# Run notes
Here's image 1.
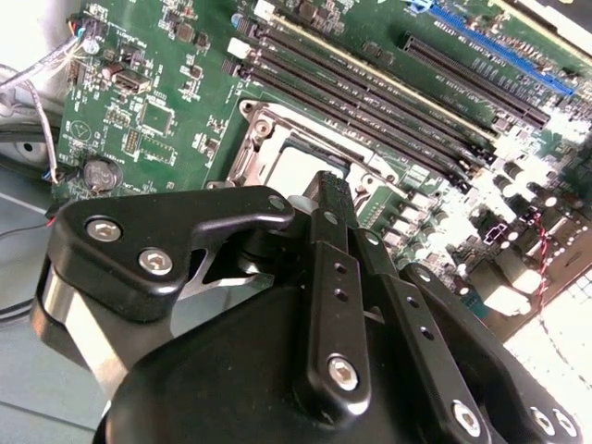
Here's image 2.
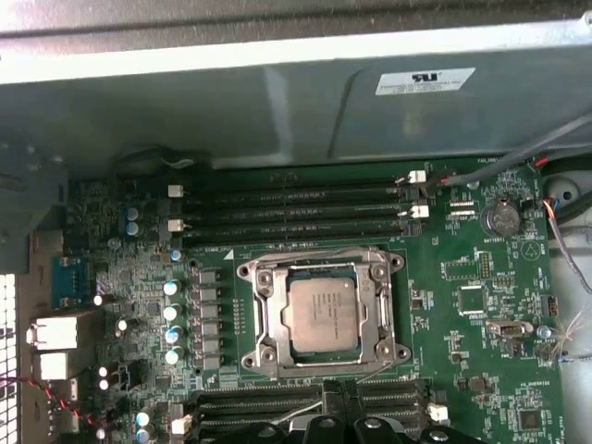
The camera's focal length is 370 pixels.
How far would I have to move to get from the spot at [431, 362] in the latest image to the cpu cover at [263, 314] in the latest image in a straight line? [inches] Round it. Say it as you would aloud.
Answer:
Four inches.
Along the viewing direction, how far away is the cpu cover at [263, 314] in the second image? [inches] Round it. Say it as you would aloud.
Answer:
Nine inches.
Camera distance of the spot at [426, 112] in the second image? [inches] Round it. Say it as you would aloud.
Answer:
Six inches.
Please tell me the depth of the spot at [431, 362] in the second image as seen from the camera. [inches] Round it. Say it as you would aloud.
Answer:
Nine inches.
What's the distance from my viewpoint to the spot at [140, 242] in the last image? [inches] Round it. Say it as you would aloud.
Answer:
Nine inches.
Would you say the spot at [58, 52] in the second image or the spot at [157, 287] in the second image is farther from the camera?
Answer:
The spot at [157, 287] in the second image.
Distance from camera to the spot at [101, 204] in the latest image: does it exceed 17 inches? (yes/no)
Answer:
No.
